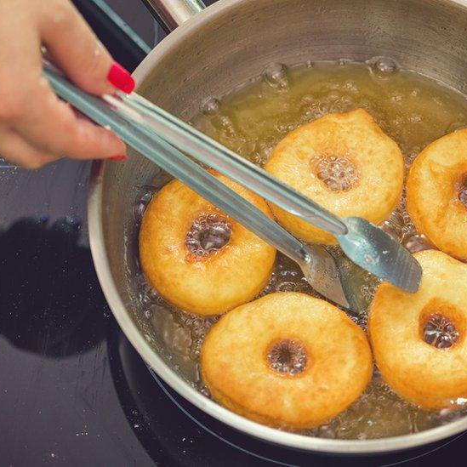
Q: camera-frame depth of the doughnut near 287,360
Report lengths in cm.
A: About 57.1 centimetres from the camera.
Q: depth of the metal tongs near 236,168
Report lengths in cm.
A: About 49.7 centimetres from the camera.
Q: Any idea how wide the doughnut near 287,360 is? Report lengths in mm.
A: About 88 millimetres across.
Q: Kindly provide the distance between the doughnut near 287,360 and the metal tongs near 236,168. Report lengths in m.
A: It comes to 0.125 metres.
